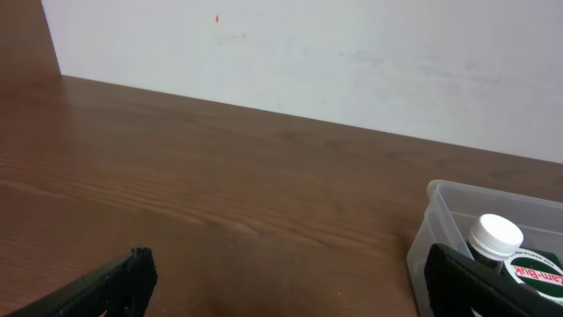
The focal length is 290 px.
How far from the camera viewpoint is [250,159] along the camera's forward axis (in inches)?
17.75

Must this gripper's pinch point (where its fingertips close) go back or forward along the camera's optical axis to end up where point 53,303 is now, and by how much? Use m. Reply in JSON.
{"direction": "back", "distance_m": 0.036}

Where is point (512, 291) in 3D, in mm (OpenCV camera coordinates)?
(50, 29, 62)

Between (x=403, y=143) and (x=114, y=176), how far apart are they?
20.11 inches

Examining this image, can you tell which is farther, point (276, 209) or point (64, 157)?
point (64, 157)

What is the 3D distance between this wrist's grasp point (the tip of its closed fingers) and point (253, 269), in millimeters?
204

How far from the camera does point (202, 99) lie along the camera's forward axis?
63.0 centimetres

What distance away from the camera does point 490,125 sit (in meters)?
0.575

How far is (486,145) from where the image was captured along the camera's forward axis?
1.961 feet

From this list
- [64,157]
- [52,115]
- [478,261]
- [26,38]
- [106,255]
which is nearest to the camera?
[478,261]

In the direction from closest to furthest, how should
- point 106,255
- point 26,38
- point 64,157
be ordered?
point 106,255 → point 64,157 → point 26,38

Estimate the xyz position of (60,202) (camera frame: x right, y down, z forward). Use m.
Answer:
(-0.254, 0.048, 0.321)

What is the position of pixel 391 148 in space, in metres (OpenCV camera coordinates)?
(0.209, -0.021, 0.552)

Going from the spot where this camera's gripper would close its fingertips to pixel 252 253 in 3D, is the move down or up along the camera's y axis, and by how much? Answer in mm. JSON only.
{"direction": "down", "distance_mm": 65}

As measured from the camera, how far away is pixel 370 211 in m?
0.384

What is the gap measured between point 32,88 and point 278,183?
0.543m

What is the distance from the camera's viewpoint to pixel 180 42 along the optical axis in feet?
1.885

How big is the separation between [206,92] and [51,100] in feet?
0.932

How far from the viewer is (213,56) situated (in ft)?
1.903

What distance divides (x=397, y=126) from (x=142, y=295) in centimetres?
59.7

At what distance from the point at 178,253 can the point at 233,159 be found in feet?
0.609

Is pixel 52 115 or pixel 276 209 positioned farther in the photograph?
pixel 52 115

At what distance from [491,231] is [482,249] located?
0.015 metres

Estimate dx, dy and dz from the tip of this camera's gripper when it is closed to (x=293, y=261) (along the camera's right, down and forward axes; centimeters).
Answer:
(1.1, 7.3, 20.3)

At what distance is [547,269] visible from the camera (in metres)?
0.244

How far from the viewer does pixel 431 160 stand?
0.532 meters

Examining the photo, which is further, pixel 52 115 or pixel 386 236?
pixel 52 115
